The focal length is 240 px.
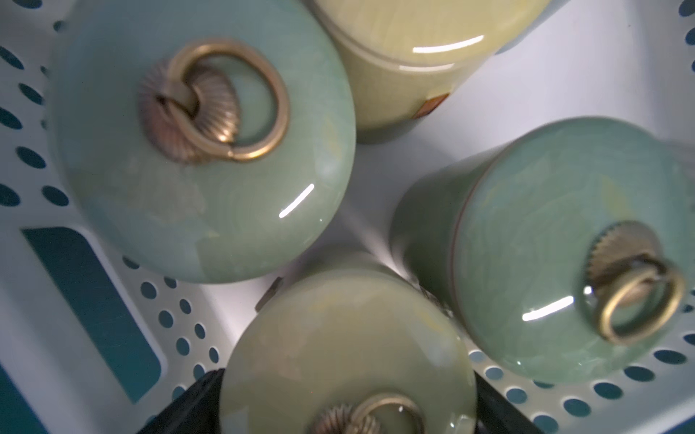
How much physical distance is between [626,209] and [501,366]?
5.2 cm

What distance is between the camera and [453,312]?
81 mm

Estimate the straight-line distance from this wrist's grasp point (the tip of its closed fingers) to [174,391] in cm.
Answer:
7.4

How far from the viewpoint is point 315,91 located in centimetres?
6.0

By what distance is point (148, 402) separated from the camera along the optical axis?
93 millimetres

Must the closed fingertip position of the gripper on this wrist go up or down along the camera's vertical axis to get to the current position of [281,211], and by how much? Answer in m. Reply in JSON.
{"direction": "up", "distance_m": 0.056}

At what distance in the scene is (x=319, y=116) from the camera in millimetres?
60

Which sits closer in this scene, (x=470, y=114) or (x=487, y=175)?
(x=487, y=175)

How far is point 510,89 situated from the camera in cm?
14.9

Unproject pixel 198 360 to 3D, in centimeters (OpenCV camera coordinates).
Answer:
(-7.4, 5.9, 12.4)

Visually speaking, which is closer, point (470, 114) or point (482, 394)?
point (482, 394)

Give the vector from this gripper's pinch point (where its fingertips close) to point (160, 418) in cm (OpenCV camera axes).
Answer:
(-5.5, 0.1, -2.3)

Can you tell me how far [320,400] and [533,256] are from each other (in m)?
0.067

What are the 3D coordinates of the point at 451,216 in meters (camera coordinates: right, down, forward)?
(0.035, -0.005, 0.078)

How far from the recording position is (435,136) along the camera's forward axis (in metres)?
0.148

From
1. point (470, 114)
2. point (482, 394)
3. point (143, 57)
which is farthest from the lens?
point (470, 114)

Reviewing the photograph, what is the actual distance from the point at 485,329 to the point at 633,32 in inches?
8.40

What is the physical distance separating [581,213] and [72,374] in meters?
0.155

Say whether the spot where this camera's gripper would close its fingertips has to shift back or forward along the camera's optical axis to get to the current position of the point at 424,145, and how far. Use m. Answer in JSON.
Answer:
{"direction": "forward", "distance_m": 0.053}

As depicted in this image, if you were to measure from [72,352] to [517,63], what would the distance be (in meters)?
0.243

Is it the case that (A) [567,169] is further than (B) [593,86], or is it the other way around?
(B) [593,86]

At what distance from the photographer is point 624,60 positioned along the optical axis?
0.153 m

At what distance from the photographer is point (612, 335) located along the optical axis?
63 mm

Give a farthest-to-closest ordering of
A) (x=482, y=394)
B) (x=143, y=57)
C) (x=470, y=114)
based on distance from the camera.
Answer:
(x=470, y=114)
(x=482, y=394)
(x=143, y=57)

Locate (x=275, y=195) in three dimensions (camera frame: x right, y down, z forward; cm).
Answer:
(-1.7, -0.9, 6.0)

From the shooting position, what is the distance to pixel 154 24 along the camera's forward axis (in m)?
0.056

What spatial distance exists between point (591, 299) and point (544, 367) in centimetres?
2.2
